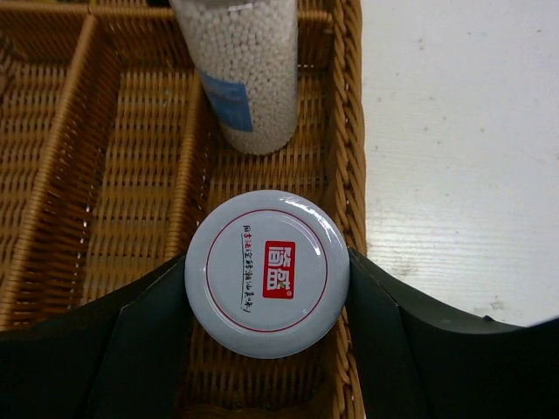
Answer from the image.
What's nearer the camera in this picture, the spot at pixel <26, 388> or the spot at pixel <20, 164>?
the spot at pixel <26, 388>
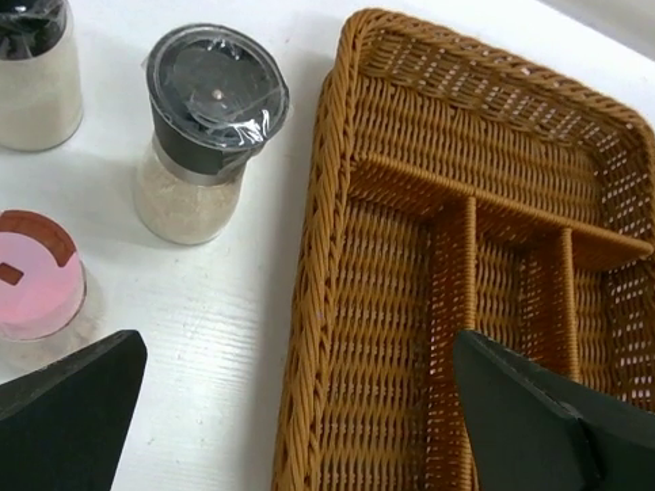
What's nearer the camera in this picture, the spot at pixel <289, 84> or the spot at pixel <53, 208>?
the spot at pixel <53, 208>
